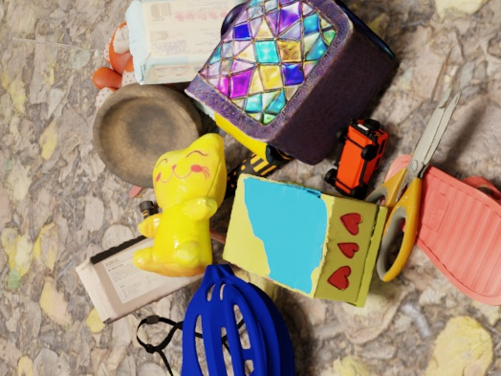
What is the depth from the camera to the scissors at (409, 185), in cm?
96.5
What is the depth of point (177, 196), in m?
1.126
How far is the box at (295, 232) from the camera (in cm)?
104.7
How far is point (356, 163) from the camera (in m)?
1.017
